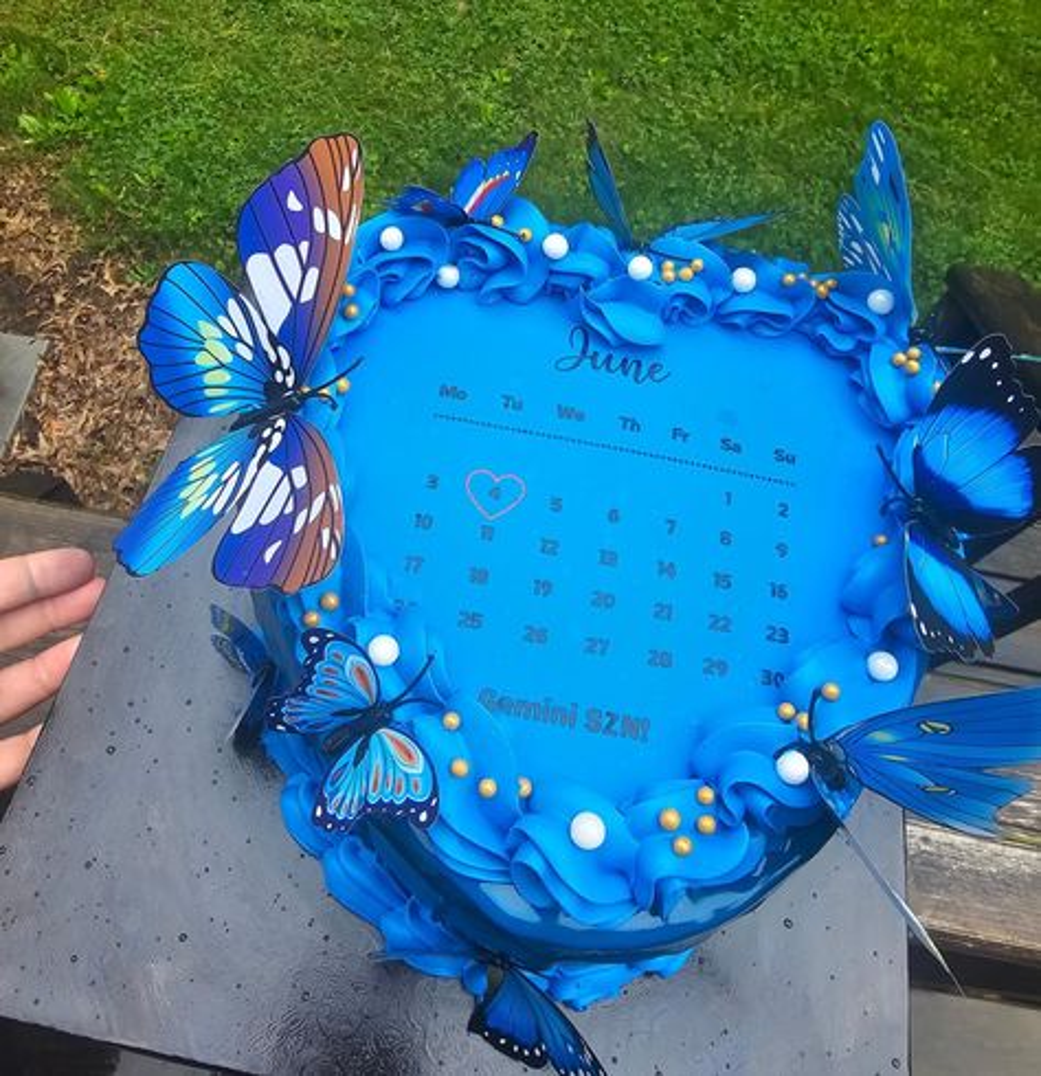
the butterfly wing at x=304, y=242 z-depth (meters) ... 0.44
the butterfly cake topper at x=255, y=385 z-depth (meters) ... 0.45
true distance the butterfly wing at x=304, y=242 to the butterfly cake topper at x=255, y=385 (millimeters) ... 40
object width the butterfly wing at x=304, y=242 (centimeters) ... 3
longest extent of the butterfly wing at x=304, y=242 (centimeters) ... 6
